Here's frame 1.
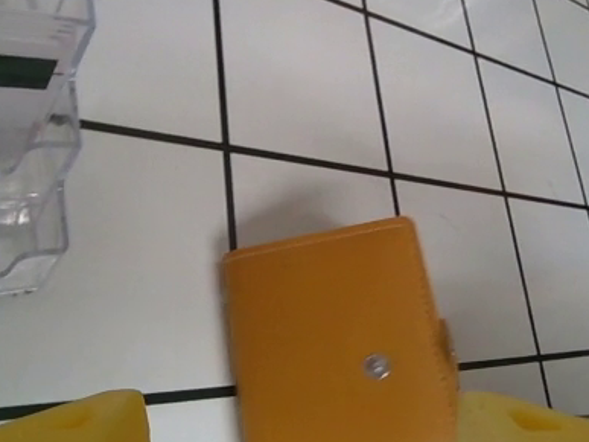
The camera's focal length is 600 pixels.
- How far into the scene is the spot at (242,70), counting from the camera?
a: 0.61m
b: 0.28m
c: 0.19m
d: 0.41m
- b: 0.28m
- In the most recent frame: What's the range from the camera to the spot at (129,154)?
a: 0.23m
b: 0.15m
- a: 0.23m
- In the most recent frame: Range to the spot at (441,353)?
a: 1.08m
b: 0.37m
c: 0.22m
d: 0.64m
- c: 0.22m
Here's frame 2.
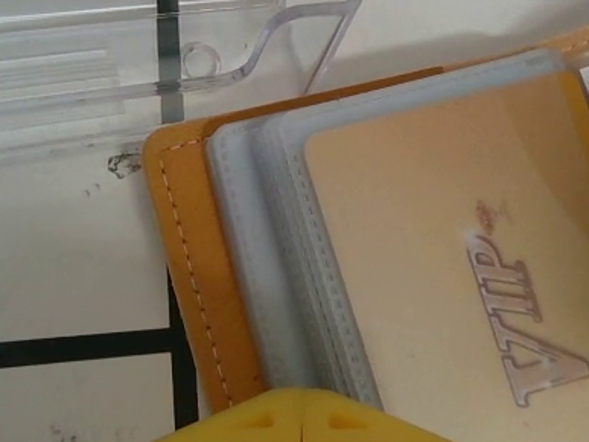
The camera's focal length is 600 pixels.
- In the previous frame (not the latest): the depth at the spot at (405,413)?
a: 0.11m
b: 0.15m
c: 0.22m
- c: 0.22m
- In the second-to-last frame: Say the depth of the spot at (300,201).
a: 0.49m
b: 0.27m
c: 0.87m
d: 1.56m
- b: 0.27m
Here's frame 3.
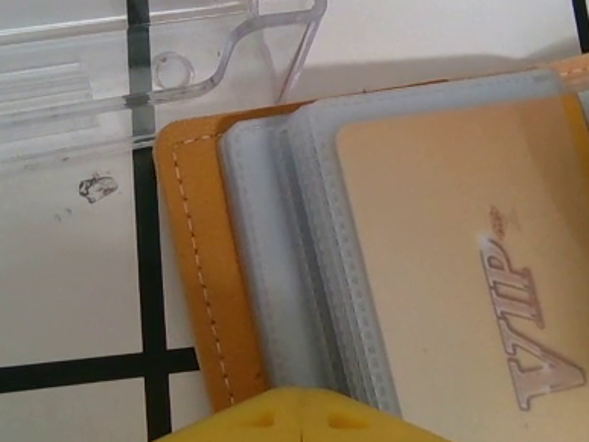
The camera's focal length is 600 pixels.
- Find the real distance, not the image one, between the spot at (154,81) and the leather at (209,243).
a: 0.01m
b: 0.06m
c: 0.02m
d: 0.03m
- d: 0.03m
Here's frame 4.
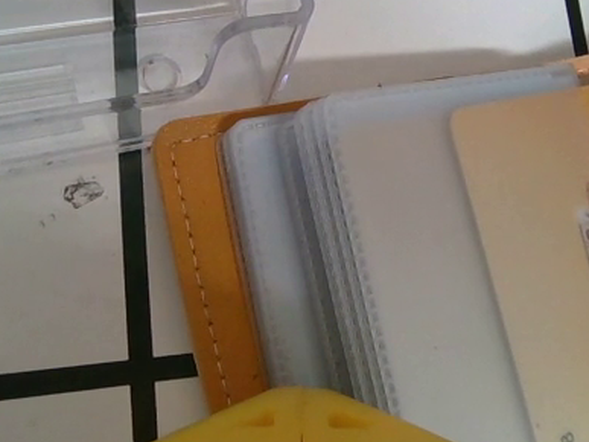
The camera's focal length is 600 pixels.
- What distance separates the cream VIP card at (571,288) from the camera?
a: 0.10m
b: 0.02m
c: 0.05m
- a: 0.10m
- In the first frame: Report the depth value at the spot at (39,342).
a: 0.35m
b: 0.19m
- b: 0.19m
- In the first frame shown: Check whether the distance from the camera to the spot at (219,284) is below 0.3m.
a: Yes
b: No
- a: Yes
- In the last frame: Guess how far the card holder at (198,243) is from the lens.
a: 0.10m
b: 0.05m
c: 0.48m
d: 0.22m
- a: 0.10m
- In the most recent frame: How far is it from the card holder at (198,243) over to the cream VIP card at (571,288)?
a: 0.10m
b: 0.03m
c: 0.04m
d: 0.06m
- d: 0.06m
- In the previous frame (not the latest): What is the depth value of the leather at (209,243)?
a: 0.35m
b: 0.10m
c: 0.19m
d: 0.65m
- b: 0.10m
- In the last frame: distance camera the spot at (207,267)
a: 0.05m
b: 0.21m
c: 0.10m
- c: 0.10m
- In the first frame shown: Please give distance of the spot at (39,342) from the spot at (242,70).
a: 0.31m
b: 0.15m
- b: 0.15m
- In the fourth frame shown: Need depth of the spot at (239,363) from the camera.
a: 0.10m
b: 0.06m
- a: 0.10m
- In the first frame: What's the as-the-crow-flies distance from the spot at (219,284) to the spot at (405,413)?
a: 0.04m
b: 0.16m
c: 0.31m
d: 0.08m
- d: 0.08m
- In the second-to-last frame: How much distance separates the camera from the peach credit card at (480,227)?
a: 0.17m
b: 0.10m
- b: 0.10m
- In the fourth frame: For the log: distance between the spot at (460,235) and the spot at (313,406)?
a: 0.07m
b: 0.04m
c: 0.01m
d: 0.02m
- b: 0.04m
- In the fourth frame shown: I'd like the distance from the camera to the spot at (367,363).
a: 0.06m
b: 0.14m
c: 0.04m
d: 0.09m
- d: 0.09m
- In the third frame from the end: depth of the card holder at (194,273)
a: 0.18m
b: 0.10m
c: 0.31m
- b: 0.10m
